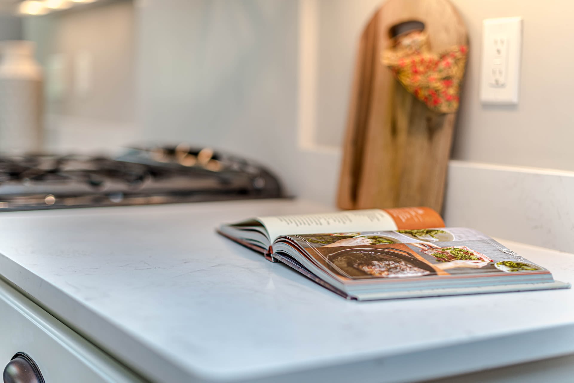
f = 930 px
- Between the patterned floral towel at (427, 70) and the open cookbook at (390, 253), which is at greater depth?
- For the patterned floral towel at (427, 70) versus the open cookbook at (390, 253), the deeper object is the patterned floral towel.
